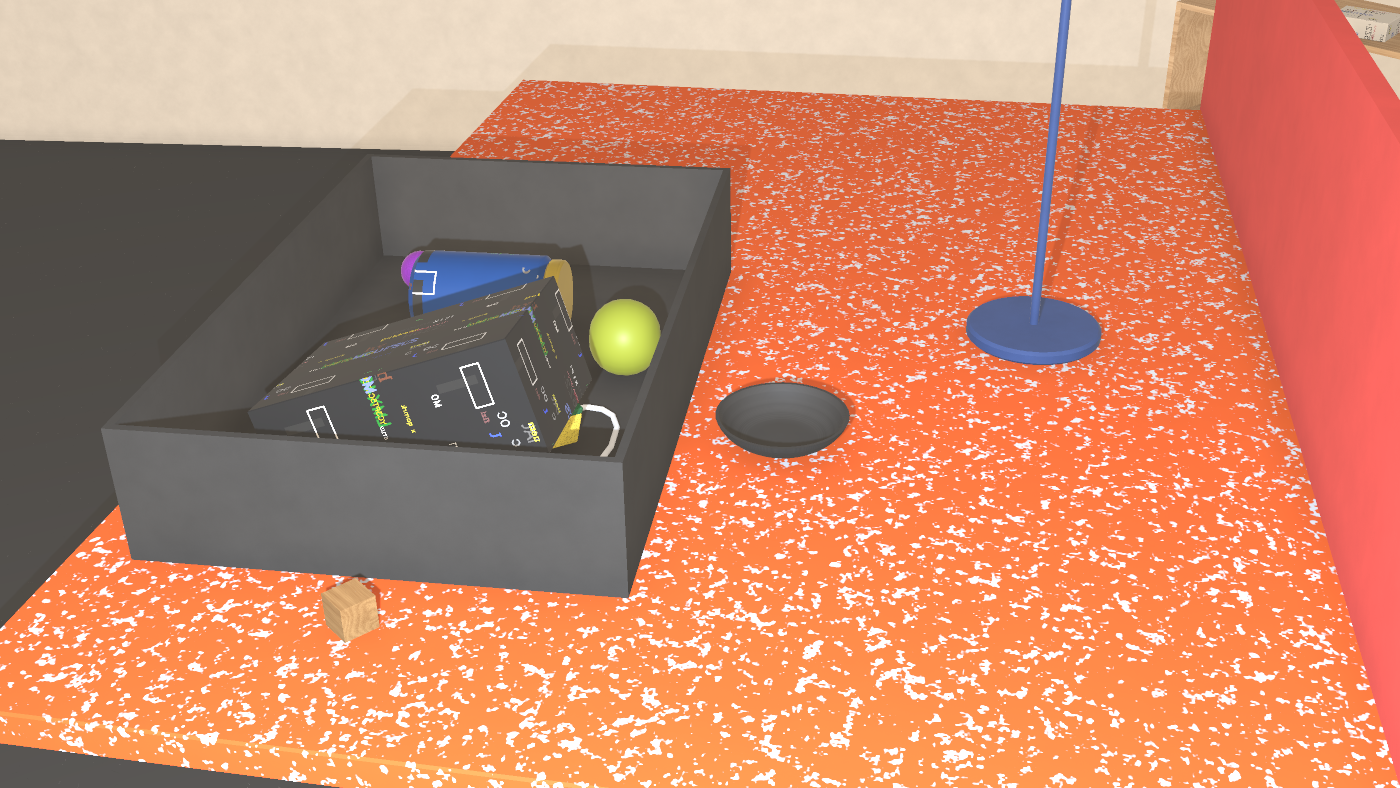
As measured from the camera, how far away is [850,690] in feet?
3.478

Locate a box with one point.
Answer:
[442, 378]

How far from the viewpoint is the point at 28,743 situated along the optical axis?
106.1cm

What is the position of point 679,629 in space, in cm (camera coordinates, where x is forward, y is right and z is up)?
(112.3, -1.5, -17.3)

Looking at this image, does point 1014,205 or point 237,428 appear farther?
point 1014,205

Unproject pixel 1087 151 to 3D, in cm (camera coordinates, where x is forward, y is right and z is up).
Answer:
(199.1, 50.4, 31.5)

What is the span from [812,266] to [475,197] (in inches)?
14.82

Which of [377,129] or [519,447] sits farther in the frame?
[377,129]

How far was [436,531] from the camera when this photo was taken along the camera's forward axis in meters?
1.153

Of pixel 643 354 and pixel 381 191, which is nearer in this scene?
pixel 643 354

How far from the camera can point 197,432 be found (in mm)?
1146

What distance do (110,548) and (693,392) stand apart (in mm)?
527

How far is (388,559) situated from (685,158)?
0.950 m

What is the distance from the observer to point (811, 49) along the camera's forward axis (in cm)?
401.0

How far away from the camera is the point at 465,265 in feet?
4.897

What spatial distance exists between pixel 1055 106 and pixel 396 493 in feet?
2.308

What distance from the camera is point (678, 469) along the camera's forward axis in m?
1.318

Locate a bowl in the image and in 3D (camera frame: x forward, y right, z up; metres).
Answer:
(782, 419), at (1.383, 0.075, -0.023)

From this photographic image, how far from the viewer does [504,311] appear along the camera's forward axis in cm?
121.5
